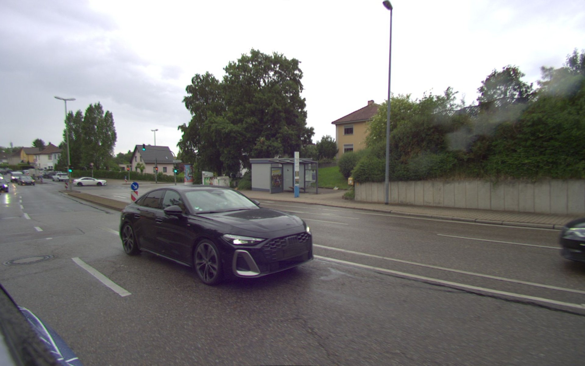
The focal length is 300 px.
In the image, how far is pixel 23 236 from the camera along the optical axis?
9007 mm

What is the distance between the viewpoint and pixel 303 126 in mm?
36693

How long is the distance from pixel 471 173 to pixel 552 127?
11.0 ft

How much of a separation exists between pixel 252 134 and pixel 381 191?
2308 cm

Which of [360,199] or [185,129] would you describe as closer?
[360,199]

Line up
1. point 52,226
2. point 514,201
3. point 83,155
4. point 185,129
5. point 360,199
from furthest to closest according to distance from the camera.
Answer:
1. point 83,155
2. point 185,129
3. point 360,199
4. point 514,201
5. point 52,226

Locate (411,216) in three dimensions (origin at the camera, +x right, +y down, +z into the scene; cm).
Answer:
(548, 149, 1347)

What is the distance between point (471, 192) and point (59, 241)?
50.2 feet

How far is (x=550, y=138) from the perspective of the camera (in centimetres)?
1125

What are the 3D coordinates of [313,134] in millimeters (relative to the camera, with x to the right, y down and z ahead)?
(3094, -5527, 36097)

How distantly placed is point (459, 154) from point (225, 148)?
98.3 feet

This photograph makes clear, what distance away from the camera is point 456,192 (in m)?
14.0

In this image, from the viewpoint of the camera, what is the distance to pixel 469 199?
13610mm

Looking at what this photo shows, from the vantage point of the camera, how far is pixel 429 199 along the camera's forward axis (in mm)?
15044

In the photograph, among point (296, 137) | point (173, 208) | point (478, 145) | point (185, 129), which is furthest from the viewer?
point (185, 129)

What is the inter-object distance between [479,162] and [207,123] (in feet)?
132

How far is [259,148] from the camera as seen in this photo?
1360 inches

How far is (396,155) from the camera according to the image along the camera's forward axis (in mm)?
16800

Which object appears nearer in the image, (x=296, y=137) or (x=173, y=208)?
(x=173, y=208)

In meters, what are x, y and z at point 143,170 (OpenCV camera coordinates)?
(-36.08, -2.67, 76.03)

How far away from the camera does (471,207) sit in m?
13.5

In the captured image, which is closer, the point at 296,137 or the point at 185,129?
the point at 296,137

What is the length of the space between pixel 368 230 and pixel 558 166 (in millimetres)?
7855
